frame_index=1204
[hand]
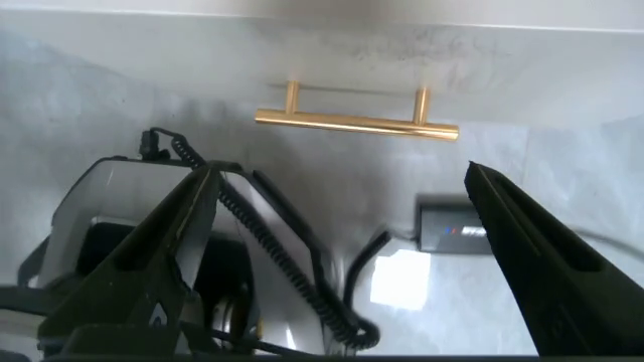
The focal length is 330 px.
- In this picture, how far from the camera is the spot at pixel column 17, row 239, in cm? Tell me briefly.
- It's roughly 87.5 cm from the lens.
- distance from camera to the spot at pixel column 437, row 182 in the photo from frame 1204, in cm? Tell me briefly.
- I'd estimate 66.3 cm.
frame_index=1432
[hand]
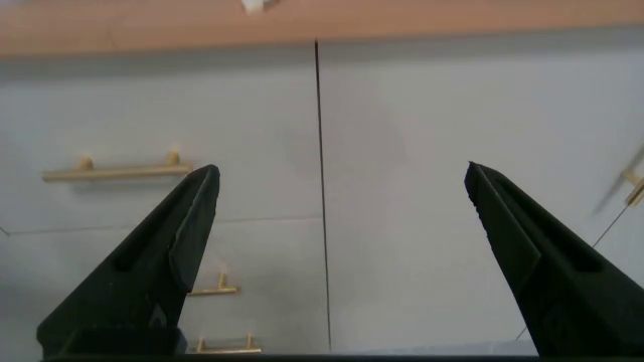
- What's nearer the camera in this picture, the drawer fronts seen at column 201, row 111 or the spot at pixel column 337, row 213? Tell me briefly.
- The drawer fronts seen at column 201, row 111 are closer.
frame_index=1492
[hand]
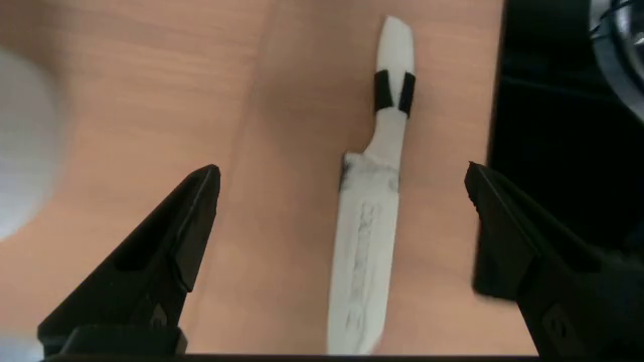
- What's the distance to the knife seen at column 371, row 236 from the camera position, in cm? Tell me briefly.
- It's about 24.5 cm away.
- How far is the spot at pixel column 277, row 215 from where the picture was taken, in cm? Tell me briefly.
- Roughly 26.0 cm.
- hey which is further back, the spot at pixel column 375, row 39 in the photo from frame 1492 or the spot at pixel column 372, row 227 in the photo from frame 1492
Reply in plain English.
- the spot at pixel column 375, row 39 in the photo from frame 1492
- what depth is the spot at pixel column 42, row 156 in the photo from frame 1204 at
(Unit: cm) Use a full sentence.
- The spot at pixel column 42, row 156 in the photo from frame 1204 sits about 82.1 cm away.
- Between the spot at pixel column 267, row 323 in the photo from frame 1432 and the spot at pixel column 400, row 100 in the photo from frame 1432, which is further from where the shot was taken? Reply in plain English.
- the spot at pixel column 267, row 323 in the photo from frame 1432
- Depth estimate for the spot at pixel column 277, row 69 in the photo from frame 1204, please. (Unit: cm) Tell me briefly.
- Depth: 21.0 cm.
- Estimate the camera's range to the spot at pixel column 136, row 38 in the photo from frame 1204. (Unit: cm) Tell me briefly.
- I'd estimate 16.3 cm.
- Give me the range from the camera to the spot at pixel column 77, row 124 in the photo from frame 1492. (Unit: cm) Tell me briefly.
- About 27.4 cm.
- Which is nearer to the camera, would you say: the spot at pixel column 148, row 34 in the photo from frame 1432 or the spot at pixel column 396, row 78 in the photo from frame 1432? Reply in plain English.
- the spot at pixel column 148, row 34 in the photo from frame 1432
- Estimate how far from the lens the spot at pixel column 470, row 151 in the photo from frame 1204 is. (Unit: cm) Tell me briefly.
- Depth: 64.8 cm.
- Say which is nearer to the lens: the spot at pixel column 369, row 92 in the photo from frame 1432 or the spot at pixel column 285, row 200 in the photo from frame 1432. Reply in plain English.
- Looks like the spot at pixel column 369, row 92 in the photo from frame 1432.
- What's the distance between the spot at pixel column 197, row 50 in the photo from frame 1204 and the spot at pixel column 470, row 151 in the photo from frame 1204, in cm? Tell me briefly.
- My estimate is 59.8 cm.
